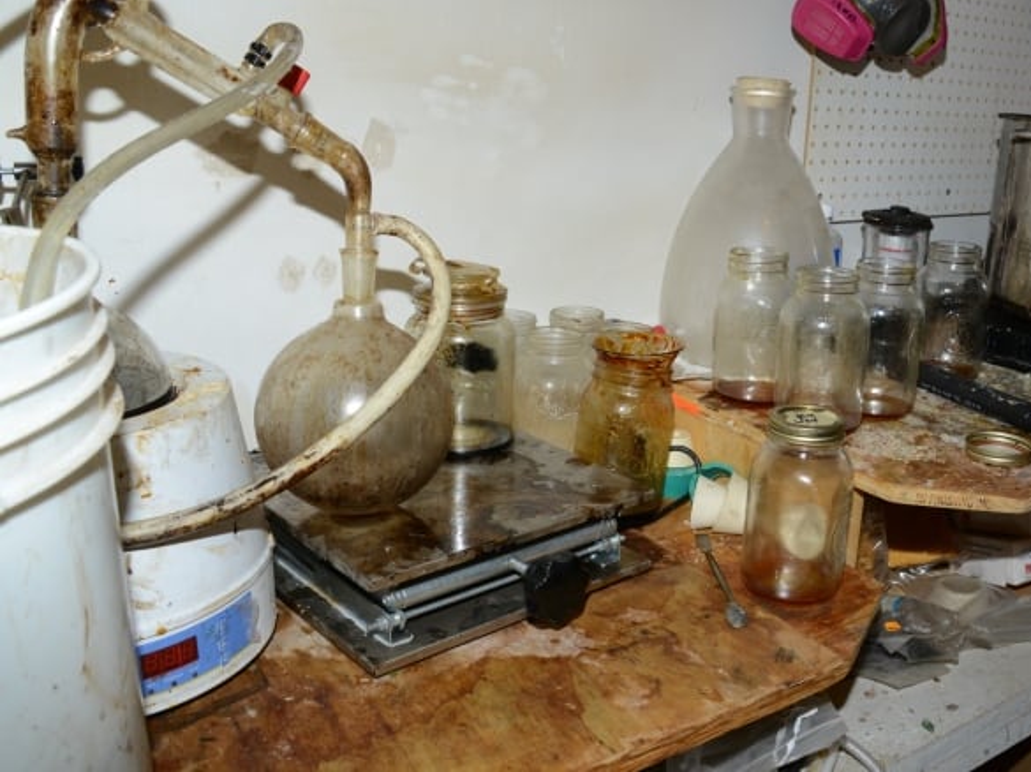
How far back from the lens is the large glass bottle at x=741, y=212, in meters?
1.70

Need depth of the surface at x=973, y=490 from the camera. Use meters.
1.38

Is the surface at x=464, y=41 more distant from the camera than 0.7m? Return a boolean.
true

The glass jar with metal lid at x=797, y=506 — depth, in meters?
1.34

